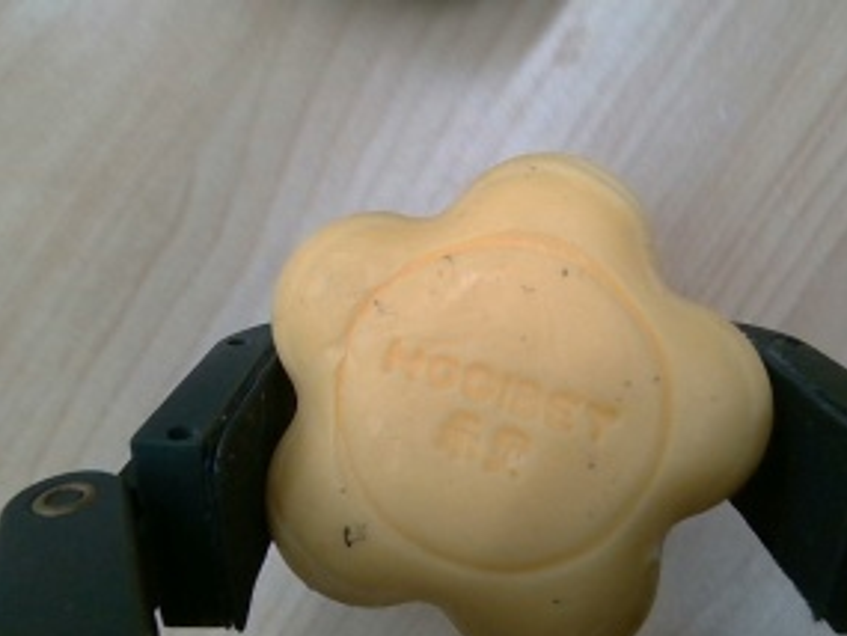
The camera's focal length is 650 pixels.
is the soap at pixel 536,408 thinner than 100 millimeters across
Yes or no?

yes

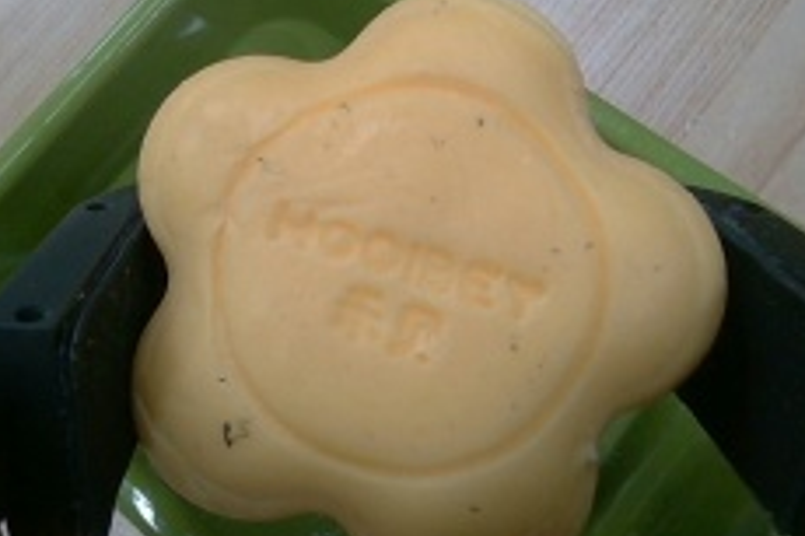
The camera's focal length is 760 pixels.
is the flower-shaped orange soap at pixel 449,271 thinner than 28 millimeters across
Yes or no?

no

